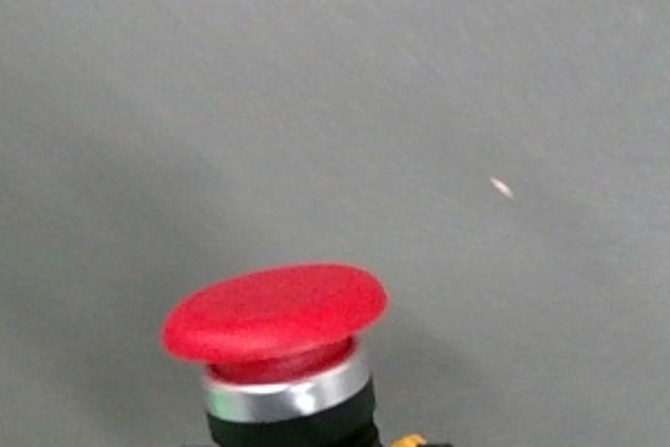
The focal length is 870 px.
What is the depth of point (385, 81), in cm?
22.0
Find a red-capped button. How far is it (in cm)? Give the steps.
Position in the image: (282, 320)
Edges: (164, 343), (384, 306)
Apparent span = sqrt((384 - 164)^2 + (343 - 306)^2) = 223 px
True span ≈ 3.8 cm
Depth = focal length * true span / apparent span = 870 * 3.8 / 223 = 14.8 cm
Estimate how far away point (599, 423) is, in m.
0.234
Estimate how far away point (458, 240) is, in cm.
22.6
